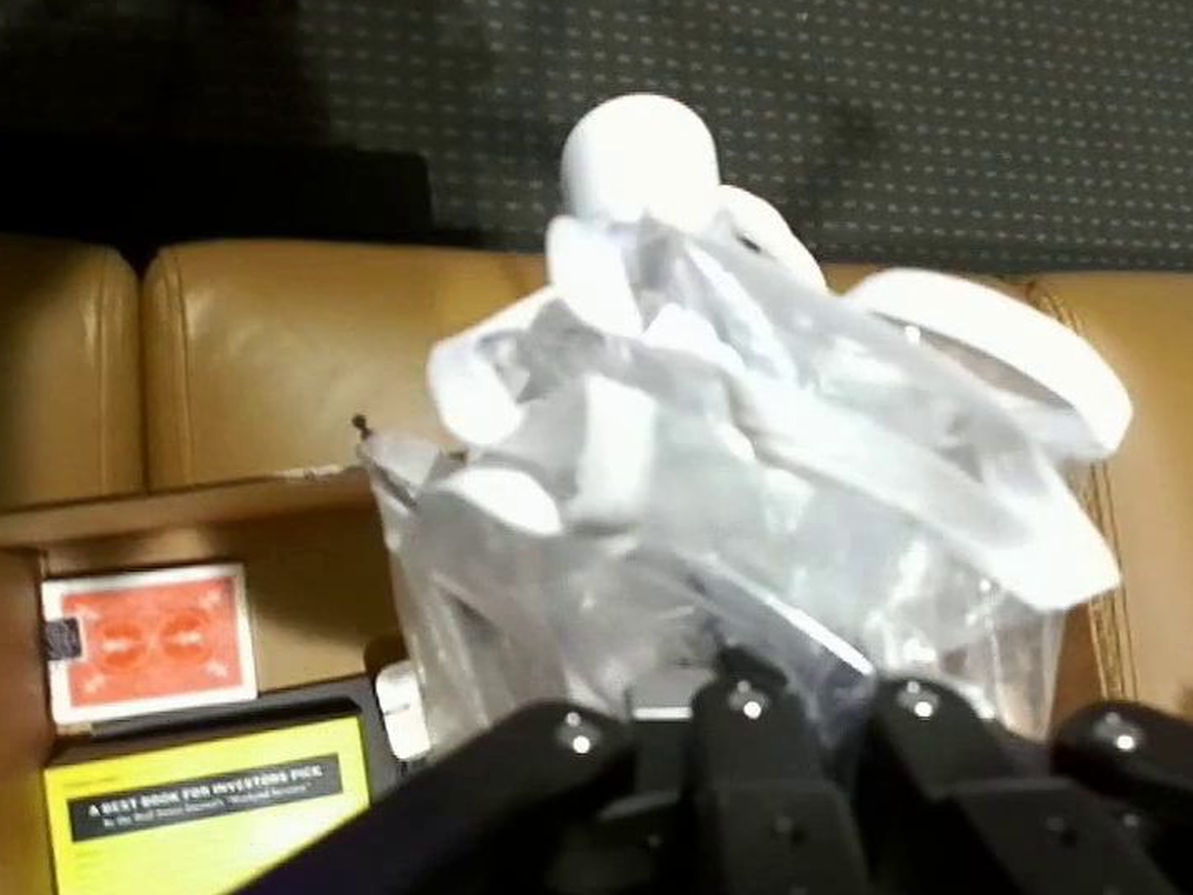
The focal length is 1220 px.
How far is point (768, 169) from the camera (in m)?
1.349
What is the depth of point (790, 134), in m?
1.368
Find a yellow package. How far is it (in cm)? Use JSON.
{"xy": [177, 817], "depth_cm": 56.0}
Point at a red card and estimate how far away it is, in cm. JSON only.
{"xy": [162, 659], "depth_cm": 58.5}
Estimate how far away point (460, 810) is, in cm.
10.8
